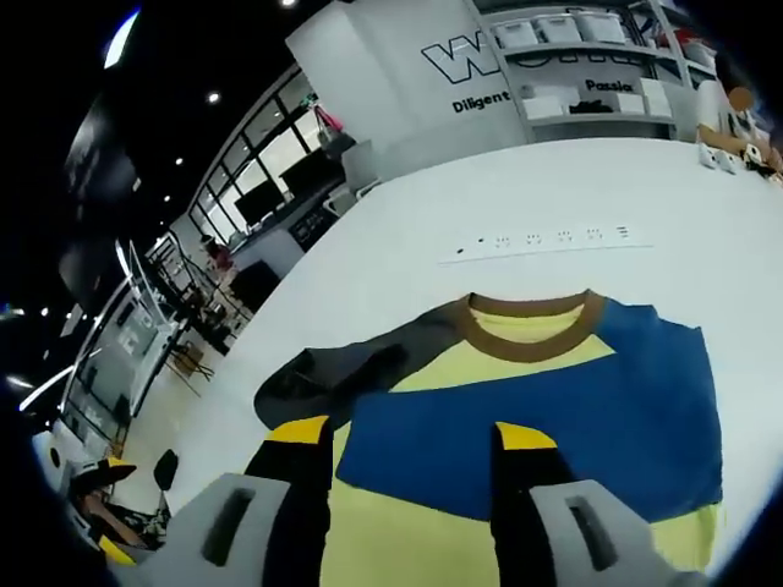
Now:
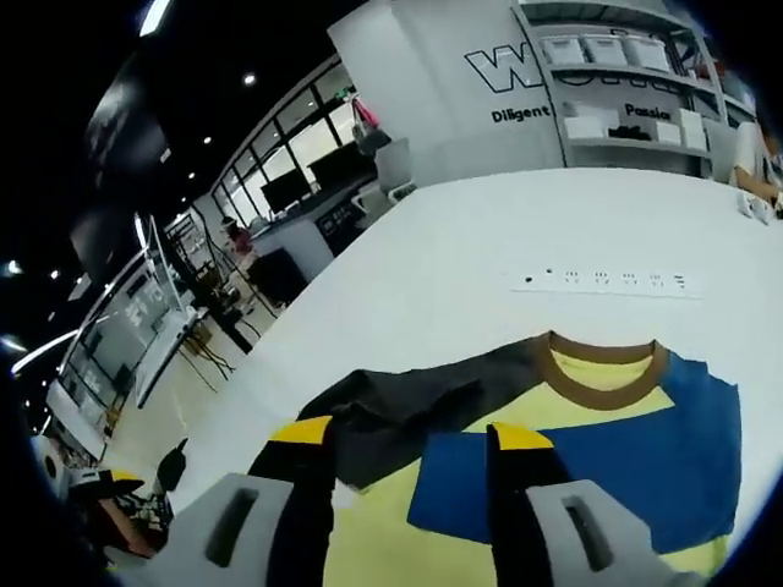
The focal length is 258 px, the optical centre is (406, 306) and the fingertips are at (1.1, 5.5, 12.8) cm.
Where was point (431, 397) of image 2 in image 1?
[357, 364]
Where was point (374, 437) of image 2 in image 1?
[309, 403]
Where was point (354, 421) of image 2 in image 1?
[294, 392]
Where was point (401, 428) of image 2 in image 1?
[332, 394]
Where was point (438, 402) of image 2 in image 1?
[363, 368]
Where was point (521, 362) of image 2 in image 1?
[443, 324]
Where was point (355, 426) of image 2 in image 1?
[294, 396]
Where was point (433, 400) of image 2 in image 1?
[359, 366]
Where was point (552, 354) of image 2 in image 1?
[472, 313]
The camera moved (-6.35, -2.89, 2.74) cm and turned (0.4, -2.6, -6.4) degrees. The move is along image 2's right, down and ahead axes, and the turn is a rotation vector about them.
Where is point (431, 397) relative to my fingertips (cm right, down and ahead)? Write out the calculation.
Same point in image 1: (357, 364)
Lens distortion: small
Corrected for the turn = (357, 364) rotated by (-0.4, 2.6, 6.4) degrees = (363, 360)
Parallax in x = 363 − 431 = -68 px
Pixels from centre = 363 − 406 = -43 px
Depth = (focal length × move right − pixels from centre × move ahead) / parallax = (258 × (-6.35) − (-43) × 2.74) / (-68) = (-1638.3 − (-117.82)) / (-68) = -1520.48 / (-68) = 22.4 cm
Right of the camera ≈ 2.2 cm
Down from the camera ≈ 8.3 cm
From the fingertips = (right, down, depth) − fingertips = (2.2, 8.3, 22.4) − (1.1, 5.5, 12.8) = (1.1, 2.8, 9.6) cm
Would the fingertips close on that exact spot? no
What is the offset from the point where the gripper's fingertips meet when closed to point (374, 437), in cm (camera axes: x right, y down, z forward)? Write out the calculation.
Same point in image 1: (309, 403)
Lens distortion: too large to triangulate
Estimated depth ≈ 20.5 cm
Right of the camera ≈ -2.8 cm
Down from the camera ≈ 11.5 cm
From the fingertips = (right, down, depth) − fingertips = (-2.8, 11.5, 20.5) − (1.1, 5.5, 12.8) = (-3.9, 6.0, 7.7) cm
Would the fingertips close on that exact spot? no
